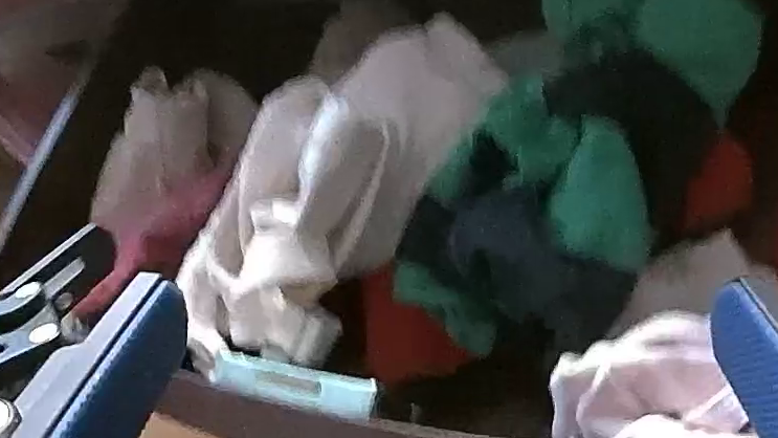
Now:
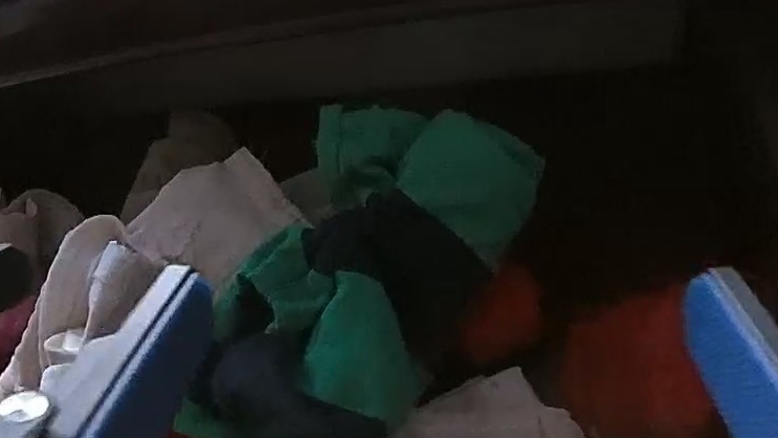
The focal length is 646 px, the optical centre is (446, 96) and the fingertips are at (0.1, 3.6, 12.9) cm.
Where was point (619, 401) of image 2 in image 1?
out of view
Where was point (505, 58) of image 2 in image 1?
out of view
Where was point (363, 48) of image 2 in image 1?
out of view
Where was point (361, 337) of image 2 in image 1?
[611, 186]
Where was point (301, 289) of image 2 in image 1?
[544, 142]
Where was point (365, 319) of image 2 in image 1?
[613, 169]
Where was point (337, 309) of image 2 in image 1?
[585, 159]
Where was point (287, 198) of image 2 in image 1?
[495, 64]
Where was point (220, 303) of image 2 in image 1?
[443, 165]
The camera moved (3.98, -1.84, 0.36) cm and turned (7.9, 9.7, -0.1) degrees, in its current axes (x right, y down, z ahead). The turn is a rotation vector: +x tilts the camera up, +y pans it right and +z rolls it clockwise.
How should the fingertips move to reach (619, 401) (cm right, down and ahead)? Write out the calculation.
Match in image 1: out of view, so can't triangulate
Depth by eye: about 18.5 cm
Right of the camera: about 5.5 cm
Down from the camera: about 9.8 cm
Offset = (right, down, depth) - fingertips = (5.5, 9.8, 18.5) - (0.1, 3.6, 12.9) = (5.4, 6.2, 5.6) cm
Between the fingers? no
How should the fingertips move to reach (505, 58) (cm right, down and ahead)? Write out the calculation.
Match in image 1: out of view, so can't triangulate
Depth by eye: about 31.9 cm
Right of the camera = (x - centre x) * depth / focal length = (505 - 446) * 31.9 / 646 = 2.9 cm
Down from the camera = (y - centre y) * depth / focal length = (58 - 96) * 31.9 / 646 = -1.9 cm
Offset = (right, down, depth) - fingertips = (2.9, -1.9, 31.9) - (0.1, 3.6, 12.9) = (2.8, -5.5, 19.0) cm
Between the fingers? no
